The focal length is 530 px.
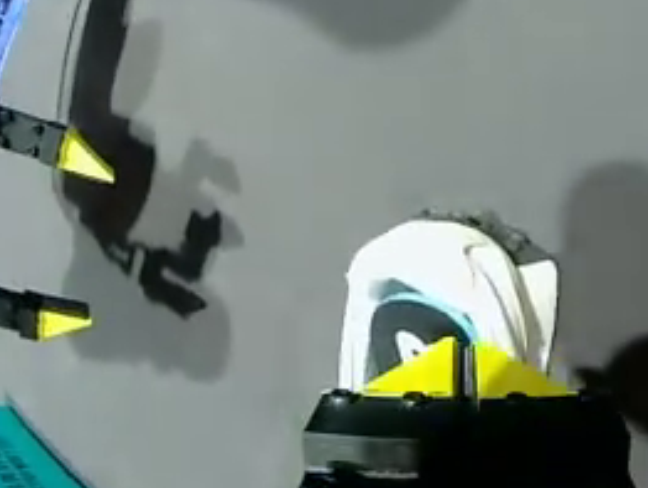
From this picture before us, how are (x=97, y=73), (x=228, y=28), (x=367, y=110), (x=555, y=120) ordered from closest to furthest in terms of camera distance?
1. (x=555, y=120)
2. (x=367, y=110)
3. (x=228, y=28)
4. (x=97, y=73)

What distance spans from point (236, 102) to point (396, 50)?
0.465ft

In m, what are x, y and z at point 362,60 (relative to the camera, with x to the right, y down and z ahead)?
(0.024, -0.126, 0.350)

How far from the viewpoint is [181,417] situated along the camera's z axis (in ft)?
1.35

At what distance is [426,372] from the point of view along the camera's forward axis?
0.10 meters

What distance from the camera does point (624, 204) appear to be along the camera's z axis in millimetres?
251

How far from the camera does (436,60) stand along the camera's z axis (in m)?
0.32

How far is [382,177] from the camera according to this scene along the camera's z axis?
0.33m

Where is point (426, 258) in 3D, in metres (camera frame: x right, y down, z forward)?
(0.039, 0.006, 0.201)

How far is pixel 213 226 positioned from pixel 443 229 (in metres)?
0.24

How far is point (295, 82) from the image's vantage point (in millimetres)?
379

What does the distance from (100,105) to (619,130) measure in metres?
0.50

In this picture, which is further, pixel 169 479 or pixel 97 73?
pixel 97 73

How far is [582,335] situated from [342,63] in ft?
0.80

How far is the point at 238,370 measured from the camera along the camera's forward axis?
38.2 cm

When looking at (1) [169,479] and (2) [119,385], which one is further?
(2) [119,385]

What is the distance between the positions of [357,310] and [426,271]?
0.05 metres

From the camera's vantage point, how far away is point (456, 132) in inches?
12.15

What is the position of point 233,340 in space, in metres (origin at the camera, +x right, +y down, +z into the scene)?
(-0.070, 0.072, 0.386)

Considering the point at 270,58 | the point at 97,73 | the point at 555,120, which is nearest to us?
the point at 555,120

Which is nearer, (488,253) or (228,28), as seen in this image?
(488,253)

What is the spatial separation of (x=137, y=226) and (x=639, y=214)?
40.1 cm

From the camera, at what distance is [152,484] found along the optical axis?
43.2cm
